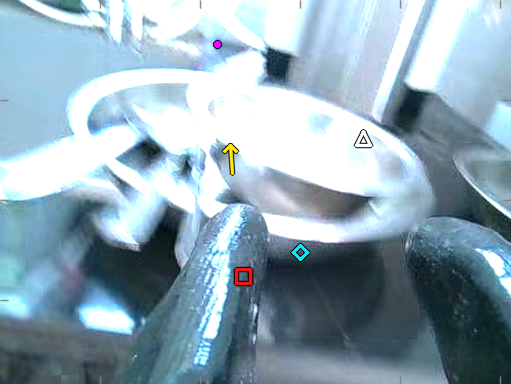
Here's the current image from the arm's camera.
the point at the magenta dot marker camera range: 23 inches
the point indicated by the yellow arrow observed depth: 8 inches
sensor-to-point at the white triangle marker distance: 10 inches
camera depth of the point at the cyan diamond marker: 7 inches
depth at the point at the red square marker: 3 inches
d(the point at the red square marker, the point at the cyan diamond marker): 5 inches
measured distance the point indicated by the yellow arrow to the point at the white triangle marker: 4 inches
